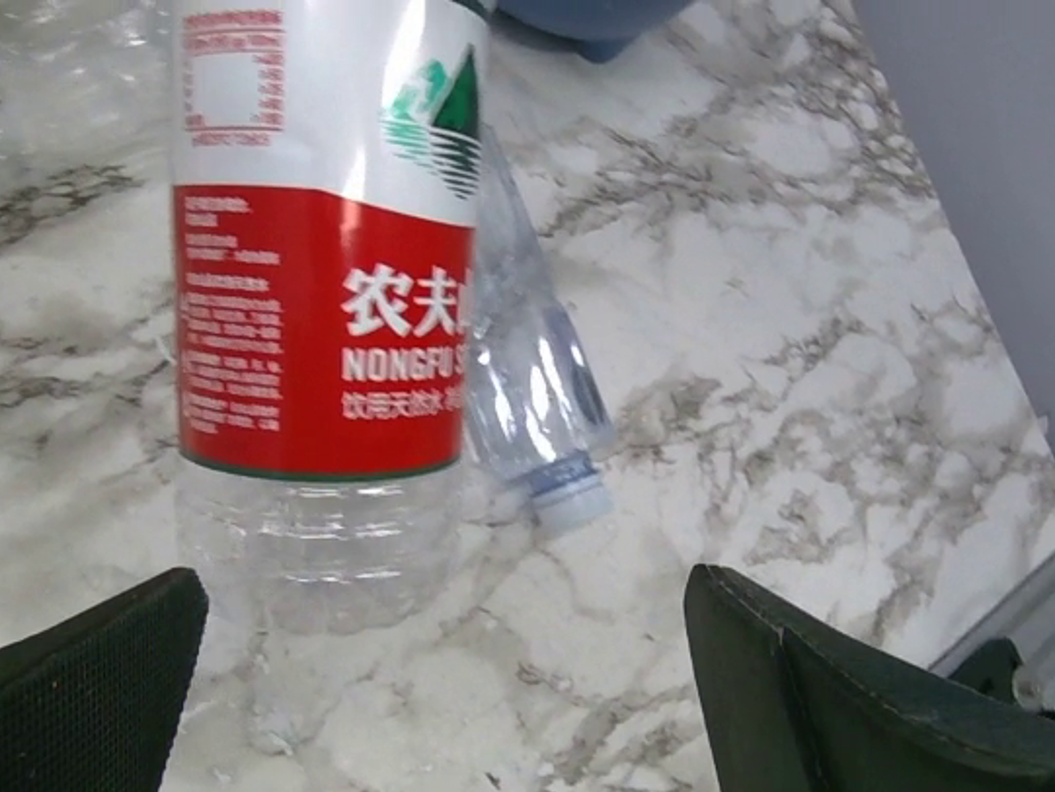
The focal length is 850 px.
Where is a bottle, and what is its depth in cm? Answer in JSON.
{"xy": [328, 88], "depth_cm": 14.7}
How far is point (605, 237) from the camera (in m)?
0.46
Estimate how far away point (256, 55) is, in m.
0.15
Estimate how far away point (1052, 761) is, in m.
0.07
